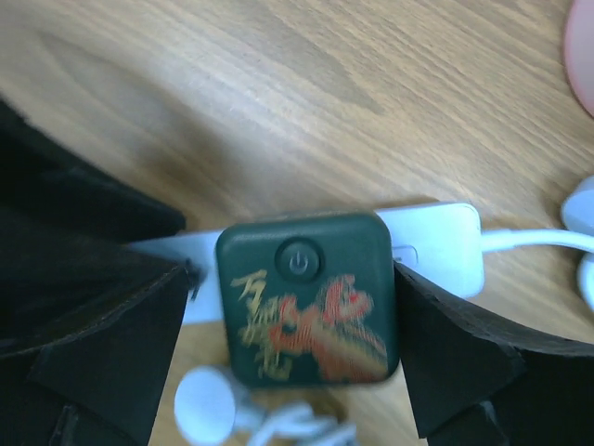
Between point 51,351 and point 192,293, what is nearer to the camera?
point 51,351

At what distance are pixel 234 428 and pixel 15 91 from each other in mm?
221

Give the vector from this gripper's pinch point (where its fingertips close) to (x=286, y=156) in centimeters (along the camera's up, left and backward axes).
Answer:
(5.7, 0.2, -5.1)

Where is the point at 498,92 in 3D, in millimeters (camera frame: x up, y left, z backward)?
(69, -104, -189)

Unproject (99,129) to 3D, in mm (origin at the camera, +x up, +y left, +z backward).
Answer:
(54, 113, -206)

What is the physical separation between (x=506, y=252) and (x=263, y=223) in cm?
14.7

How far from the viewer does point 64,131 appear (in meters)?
0.21

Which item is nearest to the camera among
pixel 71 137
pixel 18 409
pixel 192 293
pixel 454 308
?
pixel 18 409

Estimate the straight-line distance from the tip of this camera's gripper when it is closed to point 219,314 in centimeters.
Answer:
5.4

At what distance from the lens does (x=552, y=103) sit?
0.614ft

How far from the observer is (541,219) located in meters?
0.19

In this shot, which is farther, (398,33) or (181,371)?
(181,371)

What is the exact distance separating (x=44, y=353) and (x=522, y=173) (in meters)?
0.21

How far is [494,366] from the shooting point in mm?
69

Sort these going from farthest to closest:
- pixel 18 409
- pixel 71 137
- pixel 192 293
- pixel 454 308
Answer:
pixel 71 137
pixel 192 293
pixel 454 308
pixel 18 409

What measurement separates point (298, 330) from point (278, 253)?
25 millimetres

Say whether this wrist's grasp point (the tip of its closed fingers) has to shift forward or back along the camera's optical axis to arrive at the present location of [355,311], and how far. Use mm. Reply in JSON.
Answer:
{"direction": "back", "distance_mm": 37}

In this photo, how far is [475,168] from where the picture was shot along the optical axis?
19.3 centimetres

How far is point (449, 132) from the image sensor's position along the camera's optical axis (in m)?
0.19

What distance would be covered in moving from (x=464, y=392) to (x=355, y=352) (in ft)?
0.12

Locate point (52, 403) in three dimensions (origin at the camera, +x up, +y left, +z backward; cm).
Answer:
(-3.4, 4.8, -7.0)

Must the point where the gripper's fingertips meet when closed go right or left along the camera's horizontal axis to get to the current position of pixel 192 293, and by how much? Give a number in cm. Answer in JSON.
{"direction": "left", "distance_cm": 4.8}

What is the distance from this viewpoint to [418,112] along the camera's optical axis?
192 millimetres

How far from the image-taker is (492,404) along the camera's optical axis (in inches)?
2.75

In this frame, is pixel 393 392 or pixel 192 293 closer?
pixel 192 293

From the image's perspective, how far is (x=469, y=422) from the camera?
0.261ft
